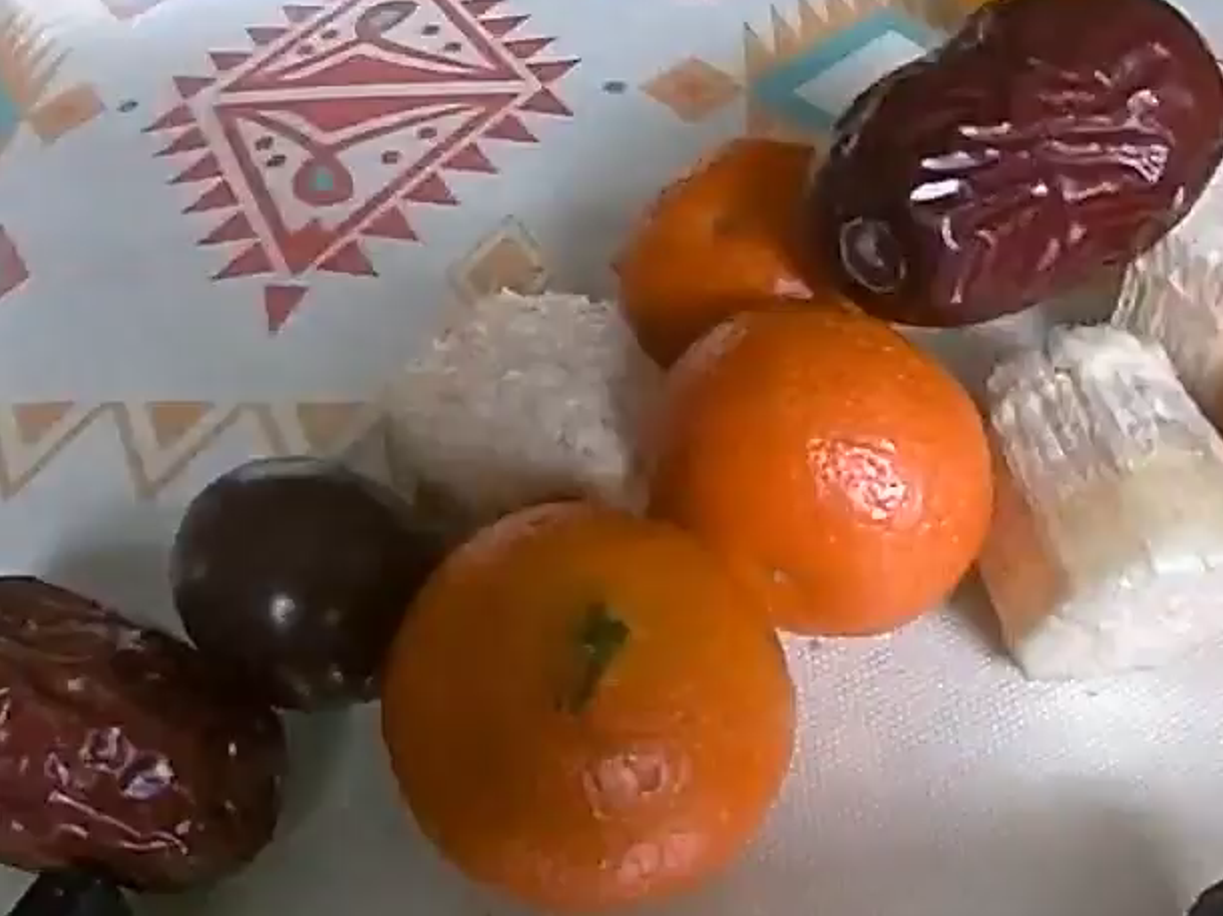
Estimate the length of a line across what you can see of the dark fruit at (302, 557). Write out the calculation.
Physical size ~ 2.1 cm
Opposite edges: (247, 676), (344, 467)
Apparent size = sqrt((344 - 247)**2 + (676 - 467)**2) = 230 px
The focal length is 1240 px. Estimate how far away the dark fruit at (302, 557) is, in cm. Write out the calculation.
Depth = focal length * physical size / apparent size = 1240 * 2.1 / 230 = 11.3 cm
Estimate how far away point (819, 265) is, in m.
0.12
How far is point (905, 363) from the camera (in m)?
0.11
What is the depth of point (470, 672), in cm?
9.7
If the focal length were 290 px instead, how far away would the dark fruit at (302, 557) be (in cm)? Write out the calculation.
Depth = focal length * physical size / apparent size = 290 * 2.1 / 230 = 2.6 cm
